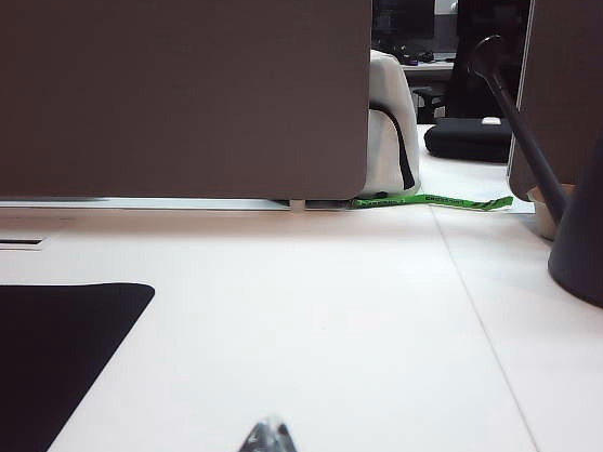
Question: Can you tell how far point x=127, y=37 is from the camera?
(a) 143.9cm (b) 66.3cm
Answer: b

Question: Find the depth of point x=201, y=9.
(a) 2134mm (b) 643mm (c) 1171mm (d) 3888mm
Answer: b

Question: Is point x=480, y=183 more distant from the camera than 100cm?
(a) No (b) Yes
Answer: a

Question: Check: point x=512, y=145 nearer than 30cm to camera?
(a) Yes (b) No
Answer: b

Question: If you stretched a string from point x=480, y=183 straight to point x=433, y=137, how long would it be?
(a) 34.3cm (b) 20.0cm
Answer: b

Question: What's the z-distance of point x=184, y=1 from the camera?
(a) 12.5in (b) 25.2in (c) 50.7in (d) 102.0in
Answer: b

